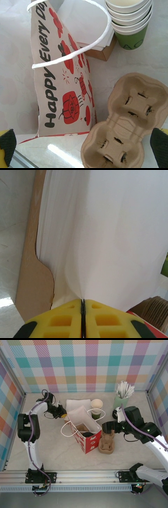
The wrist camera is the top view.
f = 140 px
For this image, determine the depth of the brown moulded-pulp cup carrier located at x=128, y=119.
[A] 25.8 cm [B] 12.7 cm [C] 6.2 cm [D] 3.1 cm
[A] 25.8 cm
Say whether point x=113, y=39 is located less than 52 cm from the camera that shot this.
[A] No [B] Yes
[B] Yes
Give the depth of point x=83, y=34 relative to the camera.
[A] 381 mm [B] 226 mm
[A] 381 mm
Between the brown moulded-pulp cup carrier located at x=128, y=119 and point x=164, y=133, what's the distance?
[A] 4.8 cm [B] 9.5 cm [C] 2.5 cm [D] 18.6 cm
[D] 18.6 cm
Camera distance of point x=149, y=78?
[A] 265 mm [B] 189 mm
[A] 265 mm
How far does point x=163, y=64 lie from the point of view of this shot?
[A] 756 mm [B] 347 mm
[B] 347 mm
